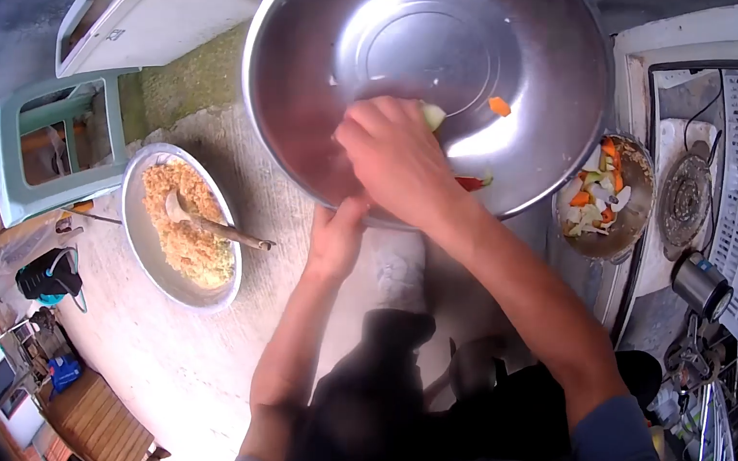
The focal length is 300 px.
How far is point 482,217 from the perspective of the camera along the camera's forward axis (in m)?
0.25

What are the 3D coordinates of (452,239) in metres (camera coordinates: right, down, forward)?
(0.071, 0.008, 0.247)

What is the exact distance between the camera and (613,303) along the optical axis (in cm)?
39.8

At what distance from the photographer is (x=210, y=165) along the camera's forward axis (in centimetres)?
57.4

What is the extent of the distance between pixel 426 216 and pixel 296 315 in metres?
0.18

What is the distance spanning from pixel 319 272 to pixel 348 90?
0.19m

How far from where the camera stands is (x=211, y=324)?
77.0cm

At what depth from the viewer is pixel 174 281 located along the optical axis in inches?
24.80

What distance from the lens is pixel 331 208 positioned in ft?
0.96

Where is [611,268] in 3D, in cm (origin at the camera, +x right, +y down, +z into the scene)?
(41.0, 7.4, 38.1)

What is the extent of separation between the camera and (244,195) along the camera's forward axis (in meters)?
0.58

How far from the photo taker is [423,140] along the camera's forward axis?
0.839 feet

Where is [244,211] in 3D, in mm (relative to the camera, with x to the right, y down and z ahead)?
(-267, -37, 596)

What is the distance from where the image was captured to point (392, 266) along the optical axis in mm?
520

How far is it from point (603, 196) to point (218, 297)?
28.51 inches
